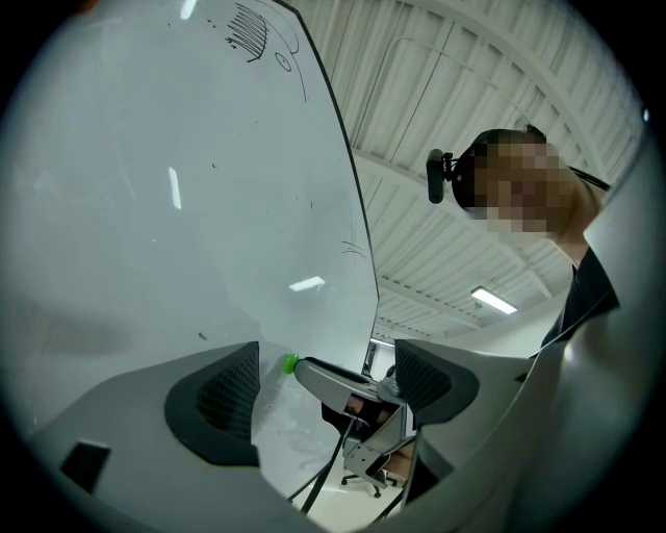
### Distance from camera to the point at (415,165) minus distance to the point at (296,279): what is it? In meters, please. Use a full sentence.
The front-to-back separation from the point at (296,279) back to the point at (415,165) is 1.07 metres.

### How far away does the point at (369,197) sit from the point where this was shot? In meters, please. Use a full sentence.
From the viewpoint of this photo, the point at (369,197) is 1.73 metres away.

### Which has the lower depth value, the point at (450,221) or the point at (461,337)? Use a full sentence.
Comparing the point at (450,221) with the point at (461,337), the nearer to the camera is the point at (450,221).

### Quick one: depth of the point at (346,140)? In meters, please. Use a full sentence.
The point at (346,140) lies at roughly 0.35 metres from the camera.

